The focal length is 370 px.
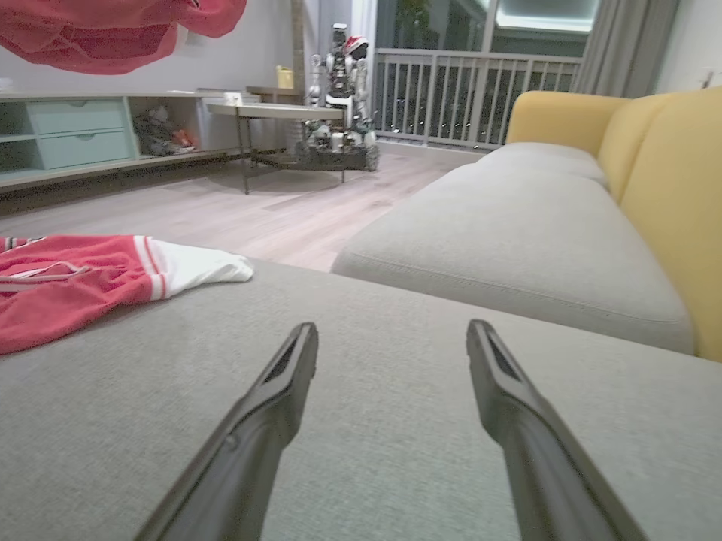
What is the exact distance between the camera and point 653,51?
272.5 centimetres

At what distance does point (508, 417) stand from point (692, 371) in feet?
1.089

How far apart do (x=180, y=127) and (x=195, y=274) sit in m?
2.553

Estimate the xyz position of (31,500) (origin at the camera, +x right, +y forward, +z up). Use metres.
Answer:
(-0.167, 0.181, -0.116)

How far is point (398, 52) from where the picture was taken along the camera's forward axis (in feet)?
12.764

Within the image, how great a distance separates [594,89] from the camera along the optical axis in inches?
118.60

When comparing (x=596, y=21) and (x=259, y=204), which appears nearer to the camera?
(x=259, y=204)

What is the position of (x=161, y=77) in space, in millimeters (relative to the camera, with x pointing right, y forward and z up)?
(-1274, 2531, 1232)

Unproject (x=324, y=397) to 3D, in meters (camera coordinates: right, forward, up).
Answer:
(-0.024, 0.242, -0.084)

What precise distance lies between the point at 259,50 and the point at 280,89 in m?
0.528

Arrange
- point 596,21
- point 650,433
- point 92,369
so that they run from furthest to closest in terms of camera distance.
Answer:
point 596,21
point 92,369
point 650,433

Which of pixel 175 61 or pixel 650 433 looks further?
pixel 175 61

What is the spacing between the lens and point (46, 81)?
6.508 feet

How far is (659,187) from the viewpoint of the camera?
889 mm

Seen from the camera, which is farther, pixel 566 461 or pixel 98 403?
pixel 98 403

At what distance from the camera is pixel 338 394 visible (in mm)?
246

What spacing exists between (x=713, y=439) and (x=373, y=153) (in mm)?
3148

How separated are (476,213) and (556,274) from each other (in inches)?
9.60

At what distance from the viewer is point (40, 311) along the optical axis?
0.310m

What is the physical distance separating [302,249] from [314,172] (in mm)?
1572

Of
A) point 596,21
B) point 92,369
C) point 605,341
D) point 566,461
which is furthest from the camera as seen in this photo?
point 596,21

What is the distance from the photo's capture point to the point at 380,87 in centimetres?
411.8

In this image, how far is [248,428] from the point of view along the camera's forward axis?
0.236ft
